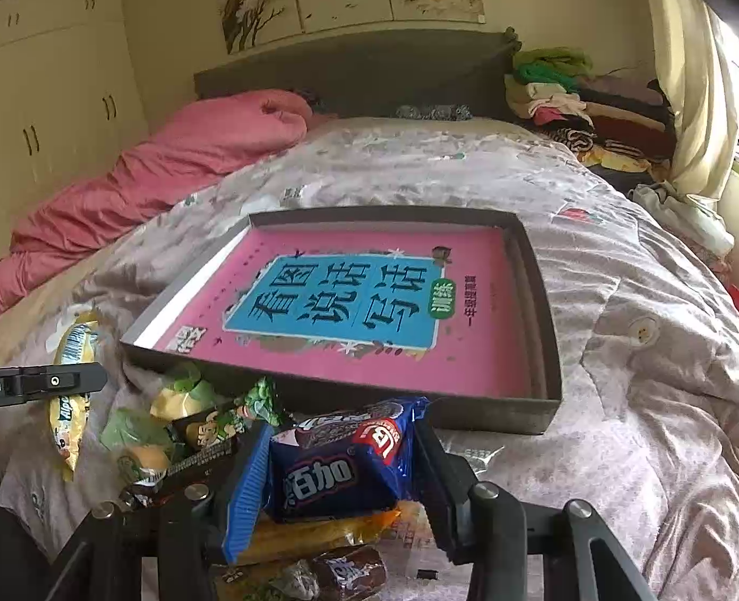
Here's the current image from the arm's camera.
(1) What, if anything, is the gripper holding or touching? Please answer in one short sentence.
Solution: The gripper is holding a blue snack packet between its jaws.
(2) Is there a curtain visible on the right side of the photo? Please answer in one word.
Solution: Yes
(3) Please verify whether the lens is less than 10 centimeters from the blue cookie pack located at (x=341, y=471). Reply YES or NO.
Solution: YES.
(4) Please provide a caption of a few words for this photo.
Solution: Gripper, snacks and a tray on a bed
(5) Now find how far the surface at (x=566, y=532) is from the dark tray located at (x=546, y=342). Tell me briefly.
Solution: Somewhere around 13.9 centimeters.
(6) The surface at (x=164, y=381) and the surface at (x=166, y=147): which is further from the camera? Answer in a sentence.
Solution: The surface at (x=166, y=147) is the farther one.
